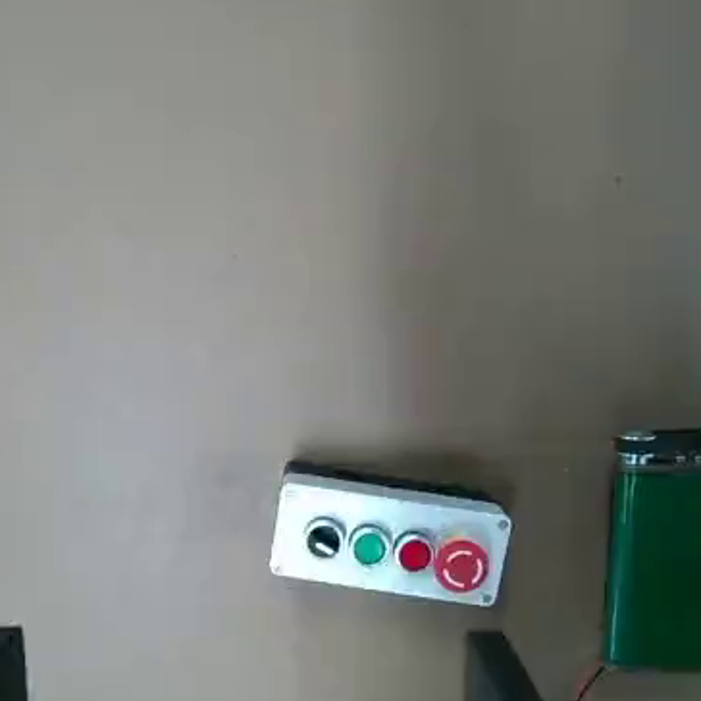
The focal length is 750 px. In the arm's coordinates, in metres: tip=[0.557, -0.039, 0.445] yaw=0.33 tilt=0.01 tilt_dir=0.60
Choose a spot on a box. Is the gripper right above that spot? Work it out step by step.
Box: pixel (389, 547)
Spot straight below the gripper: (284, 393)
Offset right in the image: about 0.078 m
Offset up in the image: about -0.104 m
Image right, in the arm's axes = (cos(yaw), sin(yaw)) = (cos(0.33), sin(0.33)) = (0.946, 0.324)
Image up, in the arm's axes = (-sin(yaw), cos(yaw)) = (-0.324, 0.946)
Move = offset right * image right + offset up * image up = 0.078 * (0.946, 0.324) + (-0.104) * (-0.324, 0.946) = (0.107, -0.073) m
Goal = tip + move = (0.557, -0.039) + (0.107, -0.073) = (0.664, -0.112) m
Distance to move = sqrt(0.107^2 + (-0.073)^2) = 0.130 m
Lined up (within 0.02 m)? 0.130 >= 0.02, so no
